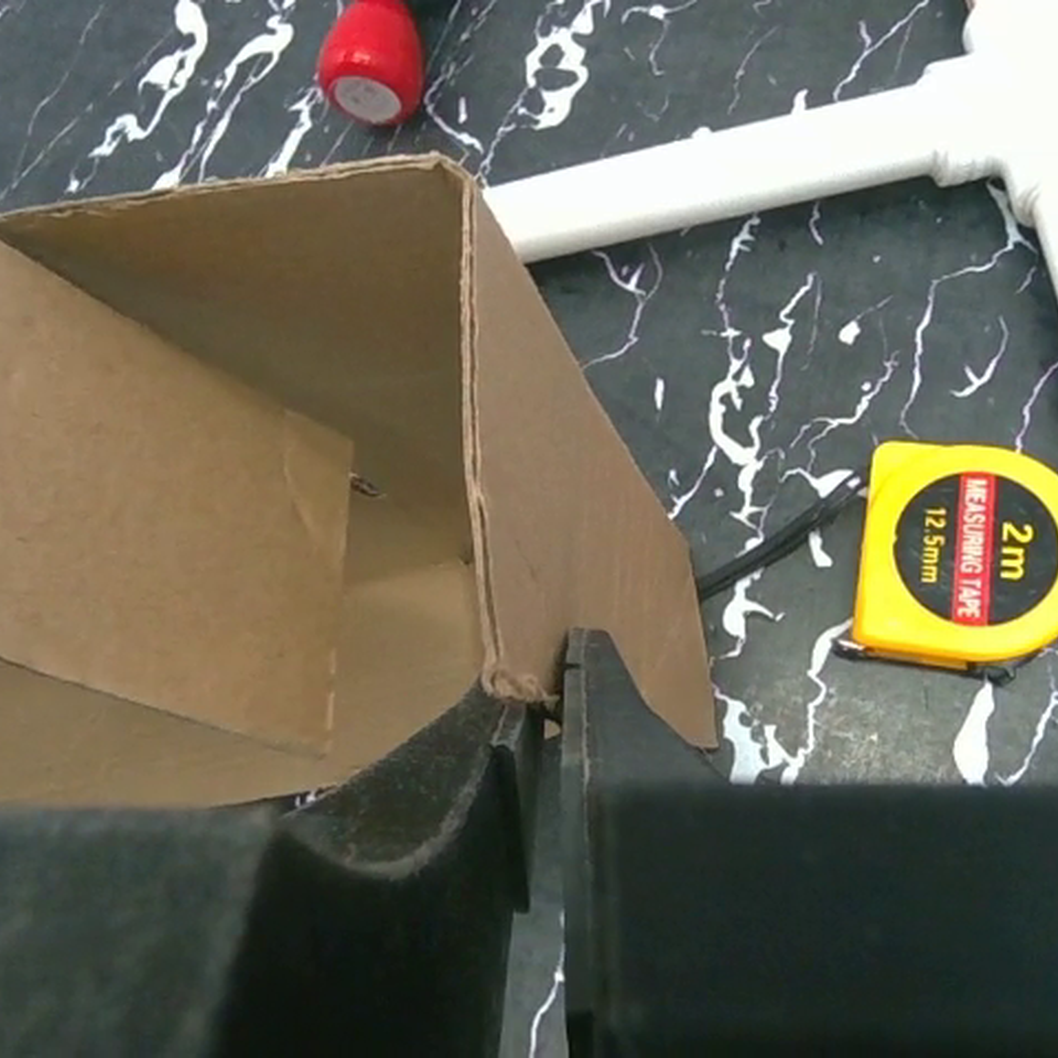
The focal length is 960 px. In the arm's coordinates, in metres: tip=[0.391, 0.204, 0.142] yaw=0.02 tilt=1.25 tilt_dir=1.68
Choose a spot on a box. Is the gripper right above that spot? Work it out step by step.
Box: at (157, 483)
Spot straight below the gripper: (553, 651)
Gap right in the picture: about -0.059 m
Gap up in the picture: about 0.025 m
Picture right, in the arm's axes = (cos(yaw), sin(yaw)) = (cos(0.02), sin(0.02)) = (1.000, 0.020)
Picture up, in the arm's axes = (-sin(yaw), cos(yaw)) = (-0.020, 1.000)
Move = gap right * picture right + gap up * picture up = -0.059 * (1.000, 0.020) + 0.025 * (-0.020, 1.000) = (-0.059, 0.024) m
Target = tip + move = (0.391, 0.204) + (-0.059, 0.024) = (0.332, 0.228) m
Distance to move = sqrt((-0.059)^2 + 0.024^2) = 0.064 m
Lined up (within 0.02 m)? 0.064 >= 0.02, so no
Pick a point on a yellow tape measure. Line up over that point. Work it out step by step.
Yellow tape measure: at (975, 585)
Spot straight below the gripper: (553, 651)
Gap right in the picture: about 0.078 m
Gap up in the picture: about 0.035 m
Picture right, in the arm's axes = (cos(yaw), sin(yaw)) = (cos(0.02), sin(0.02)) = (1.000, 0.020)
Picture up, in the arm's axes = (-sin(yaw), cos(yaw)) = (-0.020, 1.000)
Move = gap right * picture right + gap up * picture up = 0.078 * (1.000, 0.020) + 0.035 * (-0.020, 1.000) = (0.077, 0.037) m
Target = tip + move = (0.391, 0.204) + (0.077, 0.037) = (0.468, 0.241) m
Distance to move = sqrt(0.077^2 + 0.037^2) = 0.085 m
Lined up to begin with (within 0.02 m)? 0.085 >= 0.02, so no
